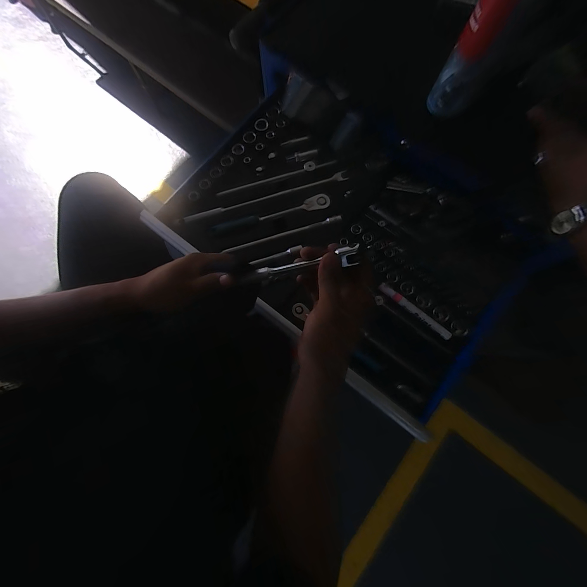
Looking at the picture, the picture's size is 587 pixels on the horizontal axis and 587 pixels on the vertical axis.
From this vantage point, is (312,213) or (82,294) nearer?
(82,294)

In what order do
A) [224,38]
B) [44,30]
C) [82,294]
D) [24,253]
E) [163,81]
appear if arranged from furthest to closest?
[44,30], [24,253], [163,81], [224,38], [82,294]

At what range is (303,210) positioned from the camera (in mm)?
497

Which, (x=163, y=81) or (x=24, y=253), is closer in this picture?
(x=163, y=81)

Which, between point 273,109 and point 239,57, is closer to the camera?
point 273,109

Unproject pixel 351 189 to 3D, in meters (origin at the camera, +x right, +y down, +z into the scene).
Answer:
(0.114, -0.203, 0.501)

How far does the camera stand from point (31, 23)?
5.408ft

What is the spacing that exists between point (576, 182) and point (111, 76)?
233.9cm

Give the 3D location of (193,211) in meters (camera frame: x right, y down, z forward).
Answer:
(-0.192, -0.157, 0.495)

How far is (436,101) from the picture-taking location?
0.425 meters

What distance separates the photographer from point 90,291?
30.5 cm

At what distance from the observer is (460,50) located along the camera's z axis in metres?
0.362

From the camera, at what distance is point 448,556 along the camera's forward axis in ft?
0.979

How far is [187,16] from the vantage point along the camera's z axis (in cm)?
110.4

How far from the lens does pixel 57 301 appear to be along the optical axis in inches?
11.87

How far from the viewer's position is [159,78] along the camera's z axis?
47.88 inches

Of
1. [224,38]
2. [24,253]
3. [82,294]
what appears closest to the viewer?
[82,294]

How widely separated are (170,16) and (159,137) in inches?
22.26

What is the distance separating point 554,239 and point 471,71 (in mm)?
298

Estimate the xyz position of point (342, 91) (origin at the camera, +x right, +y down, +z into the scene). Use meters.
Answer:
(0.089, -0.370, 0.471)

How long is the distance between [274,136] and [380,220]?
0.880 feet

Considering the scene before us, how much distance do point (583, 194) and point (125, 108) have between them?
2.154 meters

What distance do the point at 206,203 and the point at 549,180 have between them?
57.0 centimetres
